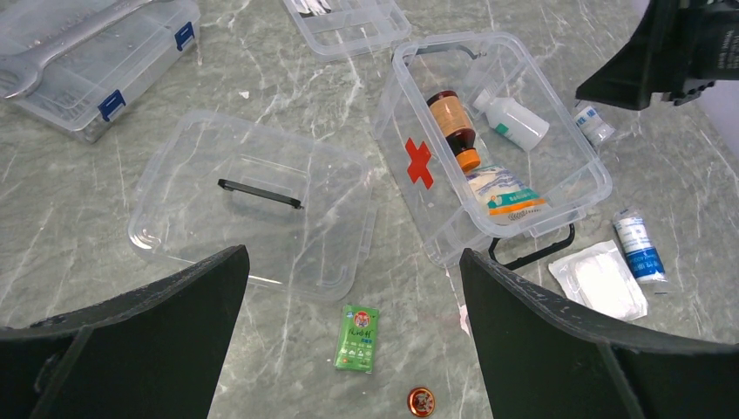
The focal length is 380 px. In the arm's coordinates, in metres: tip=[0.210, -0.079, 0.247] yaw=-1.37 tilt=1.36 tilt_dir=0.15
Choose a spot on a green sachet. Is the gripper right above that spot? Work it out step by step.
Green sachet: pixel (357, 335)
Where the gripper would land: (299, 338)
Gap right in the image: about 0.052 m
Gap up in the image: about 0.002 m
Image right, in the arm's axes = (cos(yaw), sin(yaw)) = (cos(-1.37), sin(-1.37)) = (0.199, -0.980)
Image up, in the arm's axes = (-sin(yaw), cos(yaw)) = (0.980, 0.199)
Move = gap right * image right + gap up * image up = 0.052 * (0.199, -0.980) + 0.002 * (0.980, 0.199) = (0.012, -0.051) m
Goal = tip + move = (0.210, -0.079) + (0.012, -0.051) = (0.222, -0.130) m
Distance to move = sqrt(0.012^2 + (-0.051)^2) = 0.052 m
Lined up (within 0.02 m)? 0.052 >= 0.02, so no
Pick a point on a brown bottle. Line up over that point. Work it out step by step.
Brown bottle: pixel (447, 111)
Where the gripper would land: (299, 338)
Gap right in the image: about 0.150 m
Gap up in the image: about 0.265 m
Image right, in the arm's axes = (cos(yaw), sin(yaw)) = (cos(-1.37), sin(-1.37)) = (0.199, -0.980)
Image up, in the arm's axes = (-sin(yaw), cos(yaw)) = (0.980, 0.199)
Move = gap right * image right + gap up * image up = 0.150 * (0.199, -0.980) + 0.265 * (0.980, 0.199) = (0.290, -0.094) m
Goal = tip + move = (0.210, -0.079) + (0.290, -0.094) = (0.500, -0.173) m
Distance to move = sqrt(0.290^2 + (-0.094)^2) = 0.305 m
Lined up before the move (within 0.02 m)? 0.305 >= 0.02, so no
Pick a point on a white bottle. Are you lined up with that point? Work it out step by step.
White bottle: pixel (514, 121)
Where the gripper would land: (299, 338)
Gap right in the image: about 0.232 m
Gap up in the image: about 0.256 m
Image right, in the arm's axes = (cos(yaw), sin(yaw)) = (cos(-1.37), sin(-1.37)) = (0.199, -0.980)
Image up, in the arm's axes = (-sin(yaw), cos(yaw)) = (0.980, 0.199)
Move = gap right * image right + gap up * image up = 0.232 * (0.199, -0.980) + 0.256 * (0.980, 0.199) = (0.297, -0.176) m
Goal = tip + move = (0.210, -0.079) + (0.297, -0.176) = (0.507, -0.255) m
Distance to move = sqrt(0.297^2 + (-0.176)^2) = 0.345 m
Lined up (within 0.02 m)? 0.345 >= 0.02, so no
